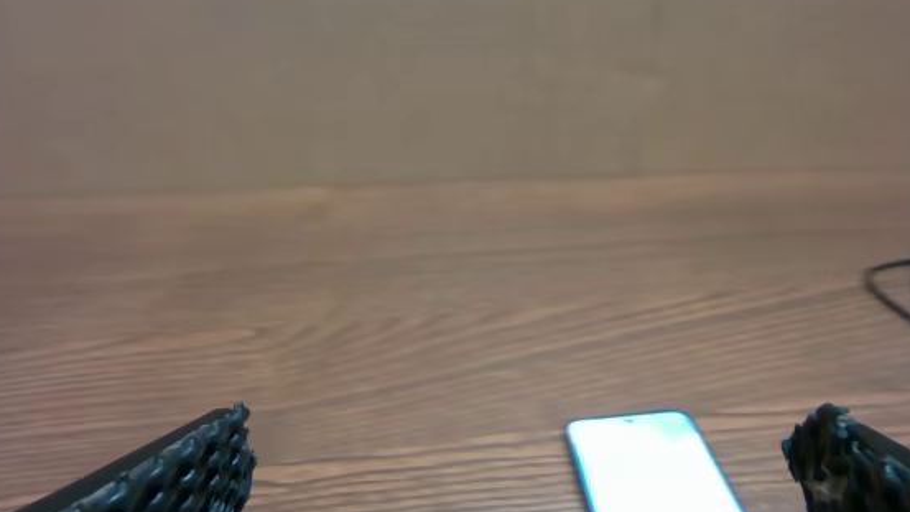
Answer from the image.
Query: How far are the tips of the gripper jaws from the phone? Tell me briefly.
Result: The distance separating the phone from the fingertips is 21.4 cm.
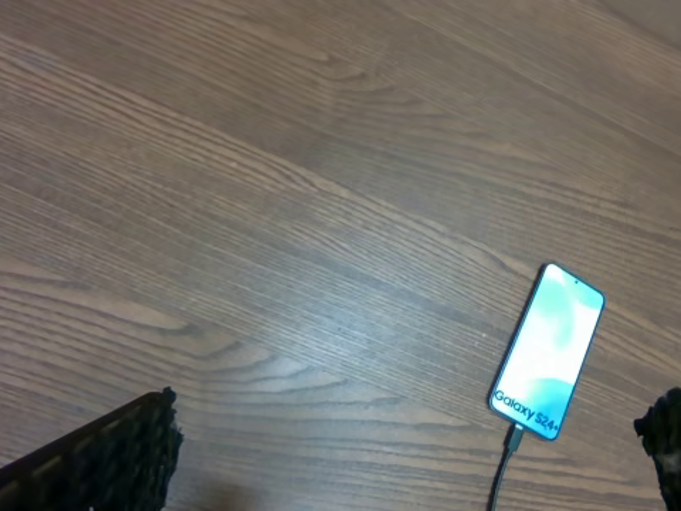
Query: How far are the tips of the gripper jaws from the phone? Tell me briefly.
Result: The distance separating the phone from the fingertips is 36.8 cm.
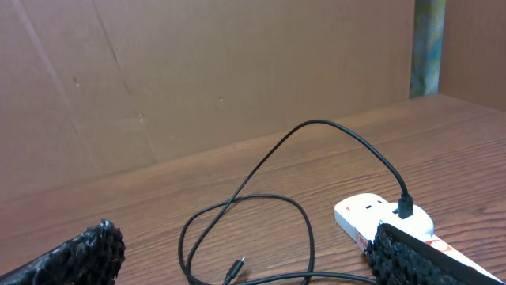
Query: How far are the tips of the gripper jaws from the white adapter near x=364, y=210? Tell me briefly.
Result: The distance separating the white adapter near x=364, y=210 from the fingertips is 26.1 cm.
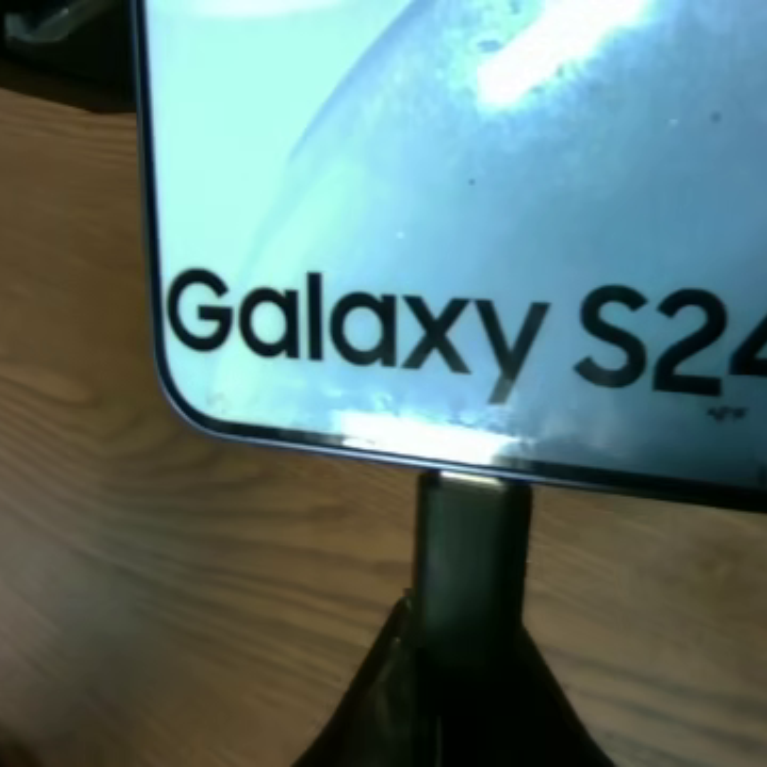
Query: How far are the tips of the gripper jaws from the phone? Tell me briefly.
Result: The distance separating the phone from the fingertips is 6.0 cm.
